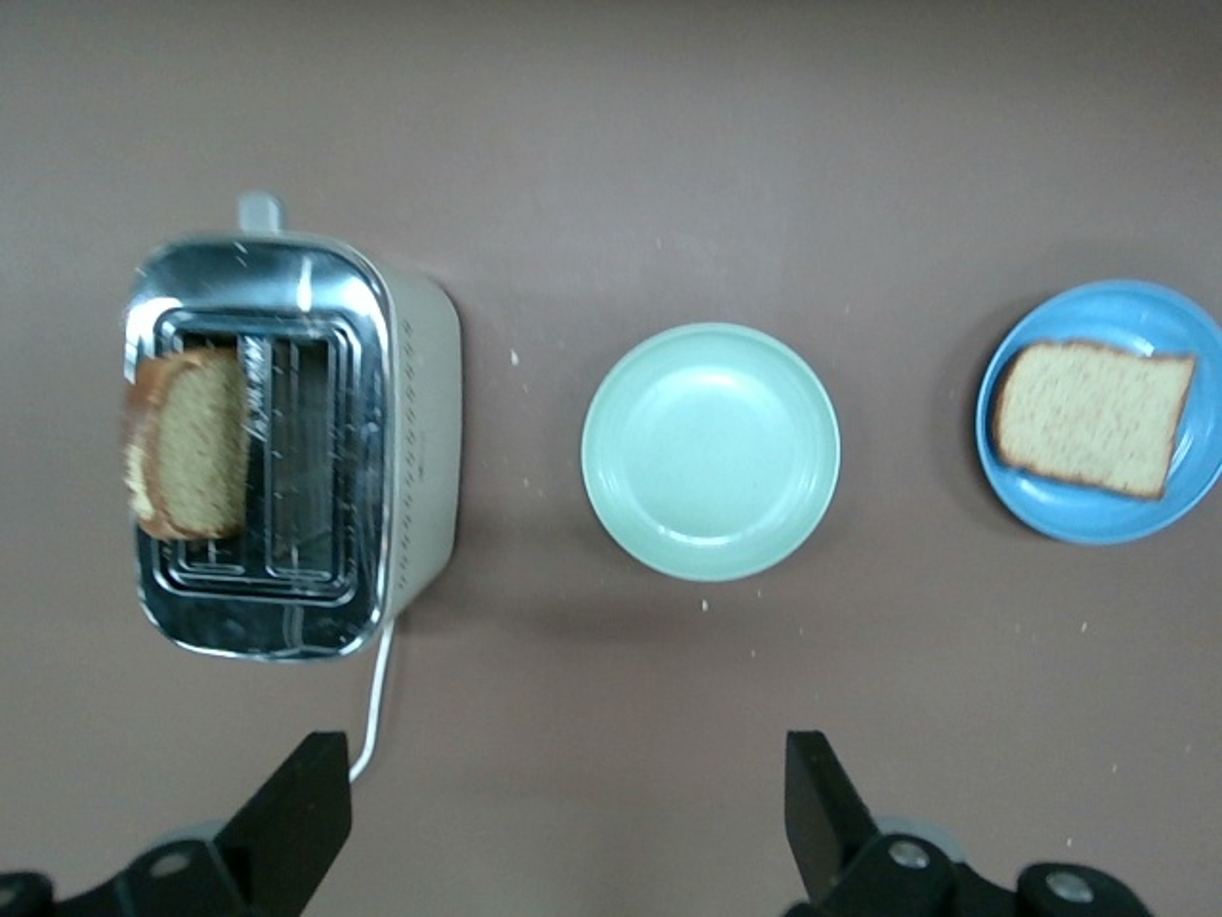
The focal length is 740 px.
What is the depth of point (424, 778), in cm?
64.4
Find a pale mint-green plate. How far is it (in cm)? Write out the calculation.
Position in the image: (711, 440)
Endpoints: (583, 451), (839, 451)
Apparent size = 839 - 583 = 256 px
Physical size ≈ 19.8 cm
Depth = focal length * physical size / apparent size = 740 * 19.8 / 256 = 57.2 cm
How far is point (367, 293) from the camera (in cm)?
40.6
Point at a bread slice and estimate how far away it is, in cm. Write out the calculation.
Position in the image: (184, 430)
Endpoints: (186, 352), (186, 537)
Apparent size = 537 - 352 = 185 px
Physical size ≈ 10.1 cm
Depth = focal length * physical size / apparent size = 740 * 10.1 / 185 = 40.4 cm
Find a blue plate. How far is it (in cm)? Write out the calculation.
Position in the image: (1138, 316)
Endpoints: (1098, 283), (1098, 543)
Apparent size = 543 - 283 = 260 px
Physical size ≈ 20.0 cm
Depth = focal length * physical size / apparent size = 740 * 20.0 / 260 = 56.9 cm
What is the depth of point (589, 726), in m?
0.631
